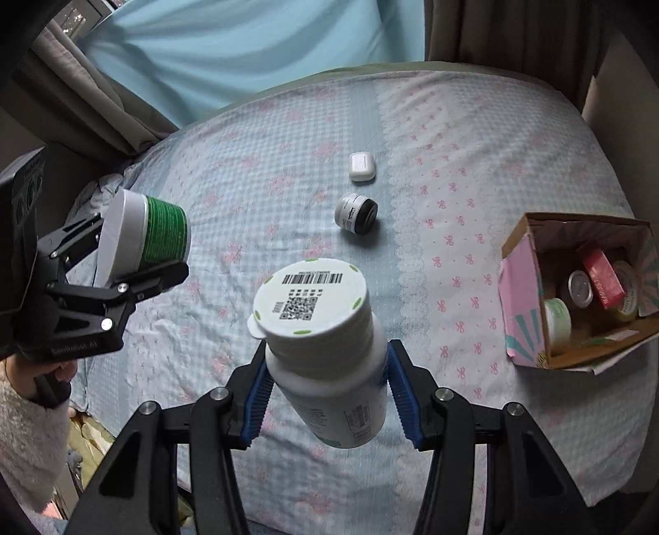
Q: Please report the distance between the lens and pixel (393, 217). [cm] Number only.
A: 36.5
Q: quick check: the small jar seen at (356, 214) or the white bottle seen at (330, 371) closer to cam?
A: white bottle
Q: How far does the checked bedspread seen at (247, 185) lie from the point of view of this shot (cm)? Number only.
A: 46.4
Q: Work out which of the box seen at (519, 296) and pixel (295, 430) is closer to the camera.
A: box seen at (519, 296)
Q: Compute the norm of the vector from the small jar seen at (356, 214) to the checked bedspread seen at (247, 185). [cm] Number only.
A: 26.2
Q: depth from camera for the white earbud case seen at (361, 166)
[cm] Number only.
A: 38.6
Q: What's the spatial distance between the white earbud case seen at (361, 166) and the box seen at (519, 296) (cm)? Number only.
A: 30.9
